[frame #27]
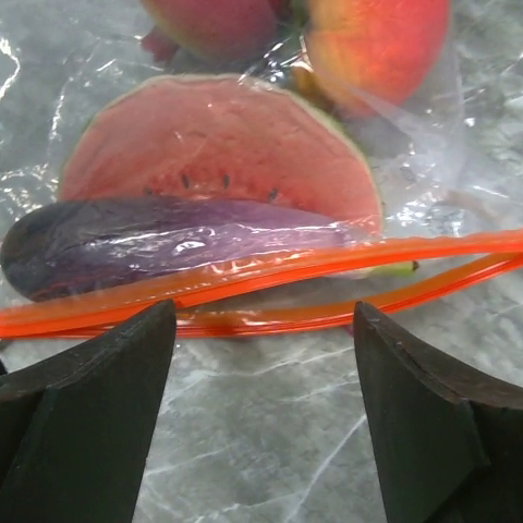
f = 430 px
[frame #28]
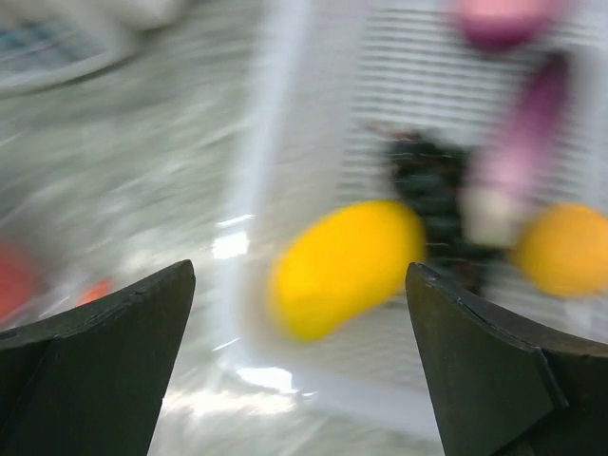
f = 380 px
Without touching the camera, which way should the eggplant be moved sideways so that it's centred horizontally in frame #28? left
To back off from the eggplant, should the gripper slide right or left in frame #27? right
